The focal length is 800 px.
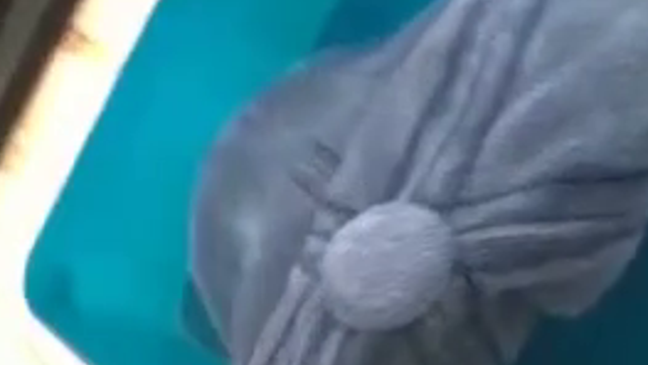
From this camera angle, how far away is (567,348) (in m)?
0.223

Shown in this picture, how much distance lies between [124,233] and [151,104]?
4.5 cm

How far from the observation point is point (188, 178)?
28.5 centimetres

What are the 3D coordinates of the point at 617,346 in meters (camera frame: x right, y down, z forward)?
(0.076, 0.044, 0.216)

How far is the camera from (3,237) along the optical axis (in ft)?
1.251

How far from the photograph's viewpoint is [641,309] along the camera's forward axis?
0.216 meters

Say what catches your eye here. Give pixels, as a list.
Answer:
- hat [535, 146]

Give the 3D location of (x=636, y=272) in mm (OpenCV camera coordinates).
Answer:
(82, 24, 220)

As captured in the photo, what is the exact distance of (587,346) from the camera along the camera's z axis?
22.0 cm

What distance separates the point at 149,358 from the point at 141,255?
0.138 feet

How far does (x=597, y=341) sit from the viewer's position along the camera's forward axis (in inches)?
8.63

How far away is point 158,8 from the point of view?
262mm

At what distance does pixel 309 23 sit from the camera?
0.988 feet
